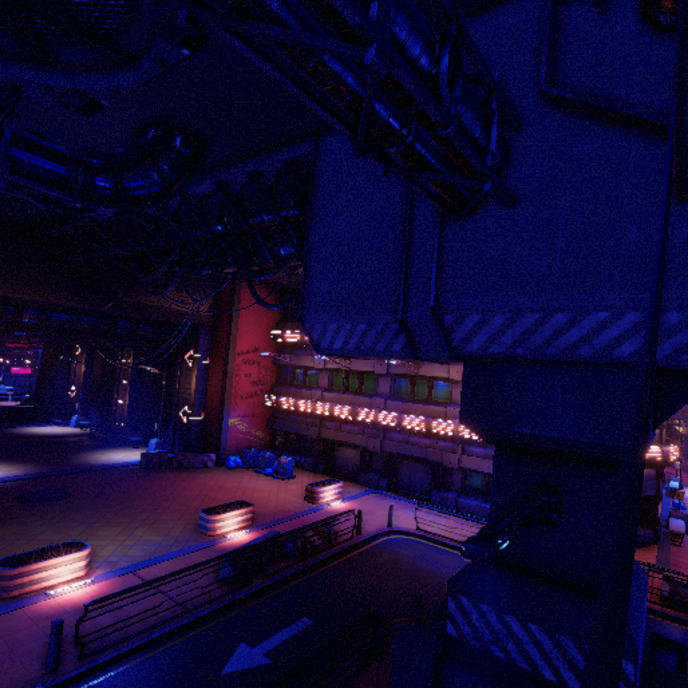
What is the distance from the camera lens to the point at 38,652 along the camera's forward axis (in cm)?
1021

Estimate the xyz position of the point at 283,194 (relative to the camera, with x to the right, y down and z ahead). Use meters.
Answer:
(-1.73, -4.37, 12.89)

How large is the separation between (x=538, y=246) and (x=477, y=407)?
2701 mm

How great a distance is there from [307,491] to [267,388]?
11038mm

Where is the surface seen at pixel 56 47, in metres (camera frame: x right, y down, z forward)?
(-4.78, -4.97, 7.74)

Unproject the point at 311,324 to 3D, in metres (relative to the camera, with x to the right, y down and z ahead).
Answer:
(-0.74, -0.45, 10.35)

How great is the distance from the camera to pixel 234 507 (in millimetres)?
18491

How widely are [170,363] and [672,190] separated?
112 feet

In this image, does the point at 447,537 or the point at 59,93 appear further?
the point at 447,537

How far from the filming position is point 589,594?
5935mm

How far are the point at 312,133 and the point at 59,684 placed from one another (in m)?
13.4

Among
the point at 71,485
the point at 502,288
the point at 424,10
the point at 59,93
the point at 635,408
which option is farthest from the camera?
the point at 71,485

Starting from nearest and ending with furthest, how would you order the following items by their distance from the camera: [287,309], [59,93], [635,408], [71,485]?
1. [635,408]
2. [59,93]
3. [71,485]
4. [287,309]

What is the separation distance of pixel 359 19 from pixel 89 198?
8688 mm

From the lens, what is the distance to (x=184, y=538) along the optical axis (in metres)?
16.9

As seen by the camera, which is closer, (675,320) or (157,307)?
(675,320)

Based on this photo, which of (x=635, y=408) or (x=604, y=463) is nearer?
(x=635, y=408)

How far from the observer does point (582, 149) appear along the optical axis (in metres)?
5.45

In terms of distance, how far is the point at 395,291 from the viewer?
8.78 meters

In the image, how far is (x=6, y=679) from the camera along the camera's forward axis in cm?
936

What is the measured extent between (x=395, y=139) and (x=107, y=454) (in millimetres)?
31815

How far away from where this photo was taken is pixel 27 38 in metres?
7.32

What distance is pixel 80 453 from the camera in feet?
98.5
